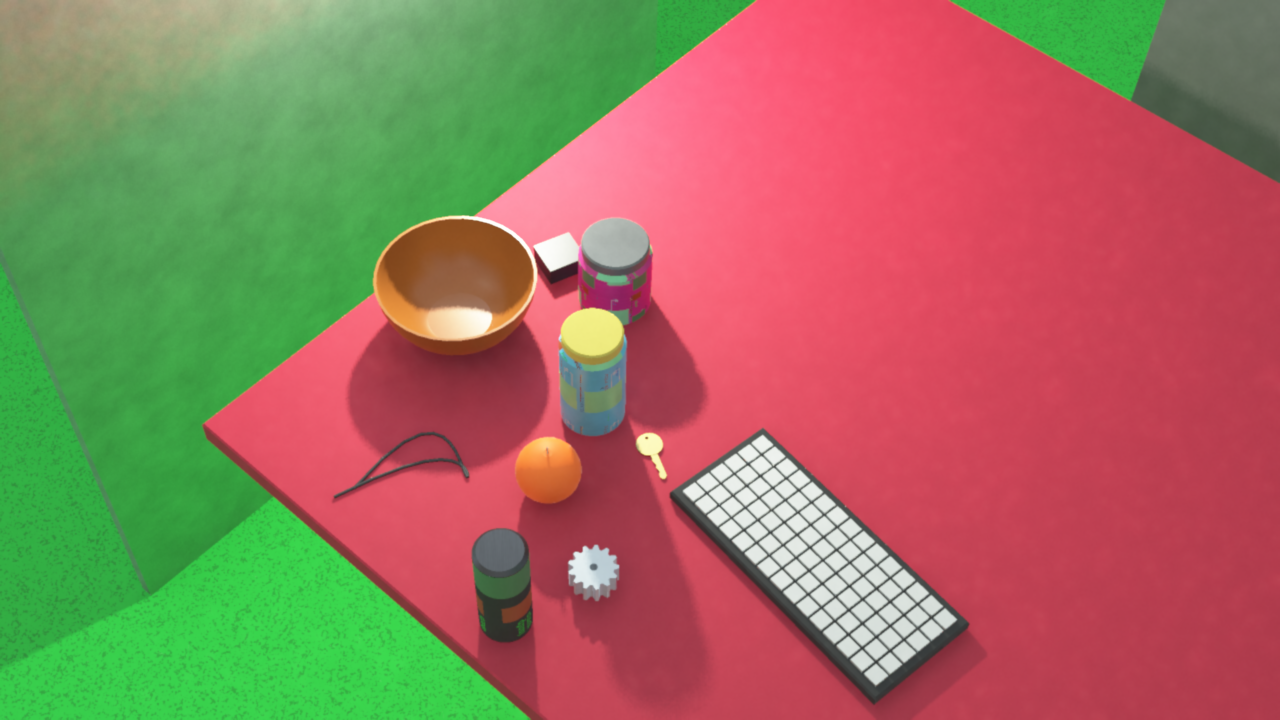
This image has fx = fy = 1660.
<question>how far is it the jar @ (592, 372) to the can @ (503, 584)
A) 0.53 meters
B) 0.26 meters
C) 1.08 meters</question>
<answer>B</answer>
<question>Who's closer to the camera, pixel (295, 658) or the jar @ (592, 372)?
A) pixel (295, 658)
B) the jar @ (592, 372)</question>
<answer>B</answer>
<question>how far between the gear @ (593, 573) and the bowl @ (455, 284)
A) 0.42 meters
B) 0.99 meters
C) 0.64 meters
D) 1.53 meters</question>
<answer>A</answer>
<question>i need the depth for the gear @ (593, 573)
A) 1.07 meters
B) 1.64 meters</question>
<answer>B</answer>
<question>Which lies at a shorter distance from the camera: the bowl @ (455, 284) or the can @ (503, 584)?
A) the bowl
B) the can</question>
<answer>B</answer>
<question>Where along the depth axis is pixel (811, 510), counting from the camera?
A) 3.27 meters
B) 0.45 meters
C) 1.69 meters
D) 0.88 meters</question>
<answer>C</answer>
